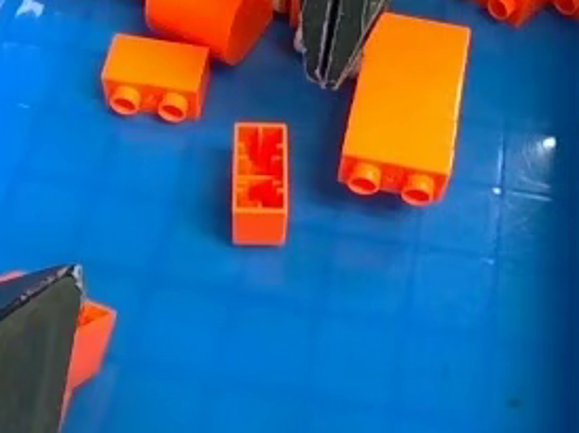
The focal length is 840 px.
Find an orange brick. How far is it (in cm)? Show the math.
Location: (408, 91)
Edge pixels: (354, 99), (457, 119)
Span in pixels = sqrt((457 - 354)**2 + (119 - 99)**2) = 105 px
Physical span ~ 2.9 cm
Depth = focal length * physical span / span in pixels = 840 * 2.9 / 105 = 23.2 cm
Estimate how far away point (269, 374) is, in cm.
21.7
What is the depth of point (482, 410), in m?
0.215
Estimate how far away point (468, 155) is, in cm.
25.4
